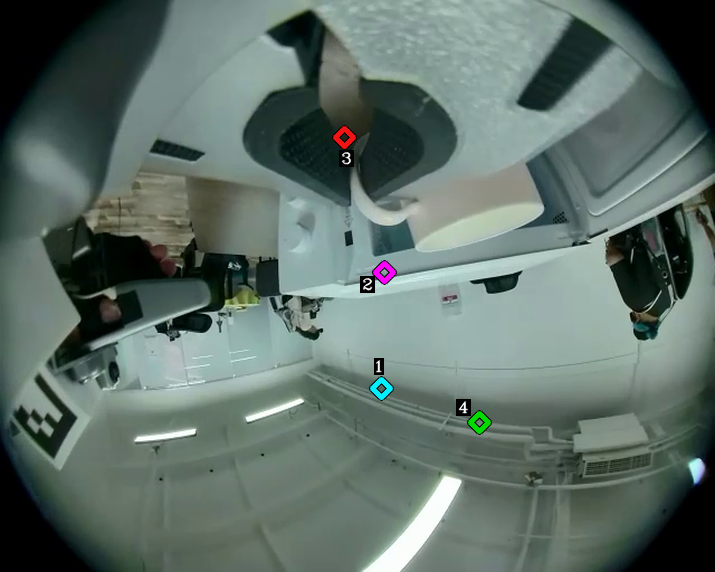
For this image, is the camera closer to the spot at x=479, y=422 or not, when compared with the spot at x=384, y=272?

No.

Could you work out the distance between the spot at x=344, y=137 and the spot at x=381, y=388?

Approximately 12.3 feet.

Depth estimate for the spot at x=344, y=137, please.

Approximately 0.8 feet.

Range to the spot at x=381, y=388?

Approximately 10.3 feet.

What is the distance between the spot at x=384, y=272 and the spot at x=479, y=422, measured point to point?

Approximately 8.7 feet.

